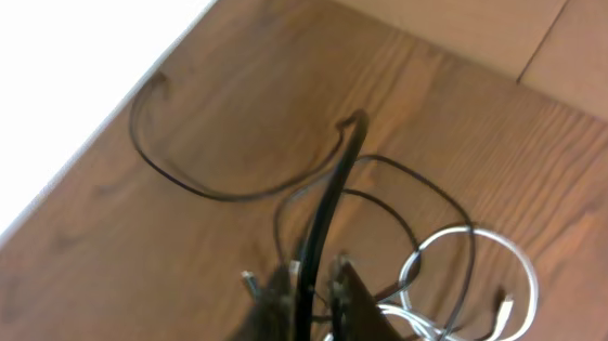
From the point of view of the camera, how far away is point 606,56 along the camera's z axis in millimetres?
296

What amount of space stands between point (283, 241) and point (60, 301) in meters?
0.276

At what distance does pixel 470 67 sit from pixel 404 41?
0.083 metres

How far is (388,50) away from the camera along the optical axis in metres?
0.425

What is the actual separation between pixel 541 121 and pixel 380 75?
17.4 cm

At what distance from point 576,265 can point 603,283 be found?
22 millimetres

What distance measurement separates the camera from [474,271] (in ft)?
1.059

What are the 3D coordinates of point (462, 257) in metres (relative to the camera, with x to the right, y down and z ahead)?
(0.149, 0.081, 0.329)

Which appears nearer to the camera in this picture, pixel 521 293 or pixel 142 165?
pixel 521 293

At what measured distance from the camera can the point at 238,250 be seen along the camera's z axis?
38.1 cm

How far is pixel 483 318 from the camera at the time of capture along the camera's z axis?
30.8cm

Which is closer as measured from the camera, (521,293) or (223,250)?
(521,293)

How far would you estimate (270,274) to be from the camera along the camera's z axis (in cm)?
36.4

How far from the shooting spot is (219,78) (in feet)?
1.535

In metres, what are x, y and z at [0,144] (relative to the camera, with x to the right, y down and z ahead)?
(-0.341, -0.029, 0.391)

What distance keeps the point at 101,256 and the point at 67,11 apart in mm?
277

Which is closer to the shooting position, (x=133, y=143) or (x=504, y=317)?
(x=504, y=317)

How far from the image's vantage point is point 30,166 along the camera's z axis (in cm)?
43.0

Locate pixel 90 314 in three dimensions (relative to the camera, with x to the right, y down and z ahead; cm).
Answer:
(-24.0, 16.2, 39.3)

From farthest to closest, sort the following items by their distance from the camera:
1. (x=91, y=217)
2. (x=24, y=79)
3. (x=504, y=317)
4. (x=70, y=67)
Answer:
1. (x=91, y=217)
2. (x=70, y=67)
3. (x=24, y=79)
4. (x=504, y=317)

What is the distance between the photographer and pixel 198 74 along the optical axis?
0.478 m

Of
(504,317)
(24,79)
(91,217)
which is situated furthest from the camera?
(91,217)

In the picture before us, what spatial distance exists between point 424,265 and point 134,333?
1.017ft
